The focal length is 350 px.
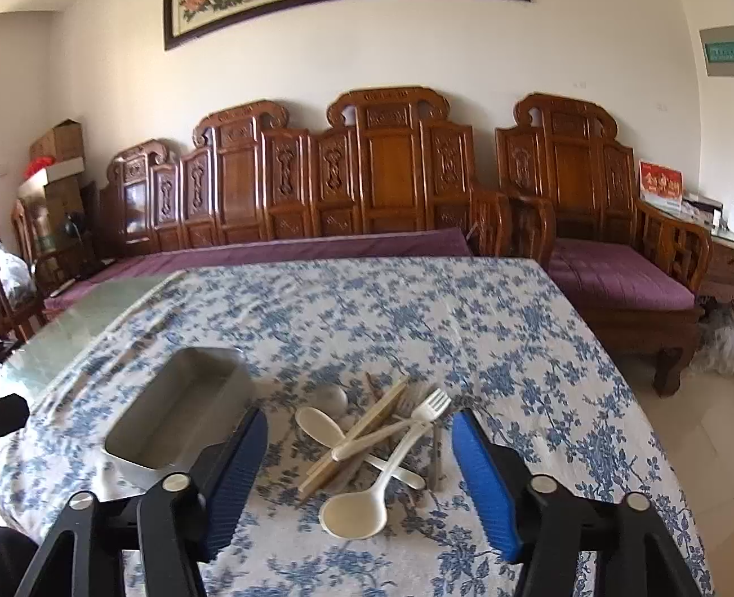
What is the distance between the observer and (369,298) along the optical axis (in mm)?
664

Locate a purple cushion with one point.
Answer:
(306, 252)

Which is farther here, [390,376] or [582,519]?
[390,376]

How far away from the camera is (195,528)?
5.9cm

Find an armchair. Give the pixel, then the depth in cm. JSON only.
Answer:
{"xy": [615, 281], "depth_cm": 86.5}

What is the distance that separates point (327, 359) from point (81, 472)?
393mm

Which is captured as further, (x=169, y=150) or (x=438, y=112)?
(x=169, y=150)

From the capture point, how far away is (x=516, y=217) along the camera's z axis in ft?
3.260

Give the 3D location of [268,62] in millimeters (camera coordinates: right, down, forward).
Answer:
(-448, -1128, 1317)

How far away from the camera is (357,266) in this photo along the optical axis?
2.659 ft

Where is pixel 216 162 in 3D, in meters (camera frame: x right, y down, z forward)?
(-0.729, -0.681, 1.495)

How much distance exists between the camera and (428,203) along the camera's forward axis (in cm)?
140.2

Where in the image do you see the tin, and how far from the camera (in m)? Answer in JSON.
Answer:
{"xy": [182, 410], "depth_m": 0.403}

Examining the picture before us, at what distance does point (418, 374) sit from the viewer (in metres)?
0.451

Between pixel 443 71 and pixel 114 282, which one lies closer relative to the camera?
pixel 114 282

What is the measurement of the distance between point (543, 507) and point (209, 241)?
5.792 ft

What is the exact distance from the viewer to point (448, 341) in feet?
1.681

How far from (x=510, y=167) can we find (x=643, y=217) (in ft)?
2.196

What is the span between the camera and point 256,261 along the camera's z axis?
1.269 meters

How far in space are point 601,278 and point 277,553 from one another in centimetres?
105.1
